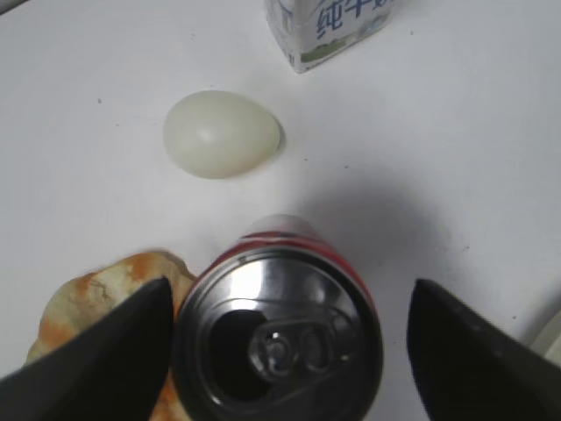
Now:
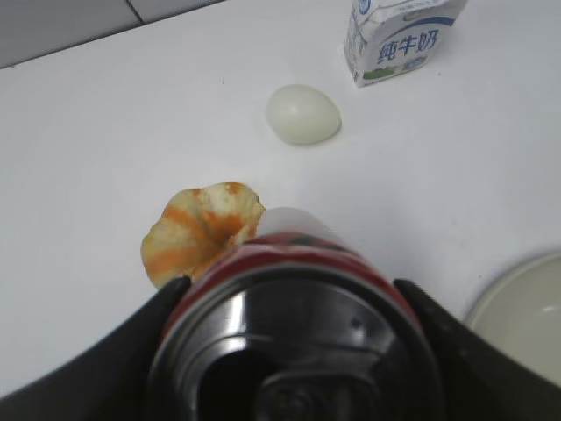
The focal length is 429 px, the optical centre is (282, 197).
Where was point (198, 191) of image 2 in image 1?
[86, 285]
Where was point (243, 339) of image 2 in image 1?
moved
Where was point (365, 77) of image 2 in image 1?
[304, 60]
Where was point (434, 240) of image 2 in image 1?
[443, 277]
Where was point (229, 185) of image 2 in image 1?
[132, 264]
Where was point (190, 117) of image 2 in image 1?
[59, 164]
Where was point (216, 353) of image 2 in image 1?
moved
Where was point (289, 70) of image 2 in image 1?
[192, 65]
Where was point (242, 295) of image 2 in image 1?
moved
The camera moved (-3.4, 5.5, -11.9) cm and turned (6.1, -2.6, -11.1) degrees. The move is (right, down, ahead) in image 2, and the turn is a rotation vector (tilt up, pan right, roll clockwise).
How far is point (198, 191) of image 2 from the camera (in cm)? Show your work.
Match in image 1: (86, 285)
Lens distortion: small
With the camera's turn undone = (86, 285) rotated by (-6.1, 2.6, 11.1) degrees = (87, 293)
Disparity in x = 87 − 198 = -111 px
Pixels from centre = 87 − 282 = -195 px
Depth = (focal length × move right − pixels from centre × move ahead) ÷ disparity = (429 × (-3.4) − (-195) × (-11.9)) ÷ (-111) = (-1458.6 − 2320.5) ÷ (-111) = -3779.1 ÷ (-111) = 34.0 cm
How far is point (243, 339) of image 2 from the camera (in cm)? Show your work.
Match in image 1: it moved, so can't triangulate
Estimated depth ≈ 8.0 cm
